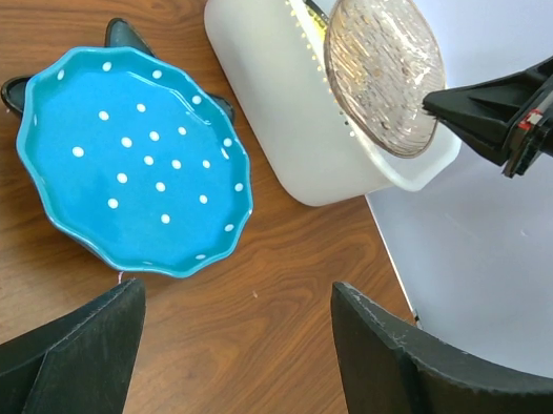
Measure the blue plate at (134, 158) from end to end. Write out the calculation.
Actual size ≈ 19.2 cm
Opposite edges: (72, 48), (199, 270)
Size in the image = √((199 - 72)² + (270 - 48)²) = 256 px
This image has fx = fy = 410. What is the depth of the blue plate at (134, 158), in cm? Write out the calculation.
Depth = focal length × actual size / size in the image = 410 × 19.2 / 256 = 30.8 cm
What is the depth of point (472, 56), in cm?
53.8
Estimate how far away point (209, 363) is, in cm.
38.0
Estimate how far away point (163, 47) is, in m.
0.448
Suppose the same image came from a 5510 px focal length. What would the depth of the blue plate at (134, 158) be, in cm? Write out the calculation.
Depth = focal length × actual size / size in the image = 5510 × 19.2 / 256 = 413.2 cm
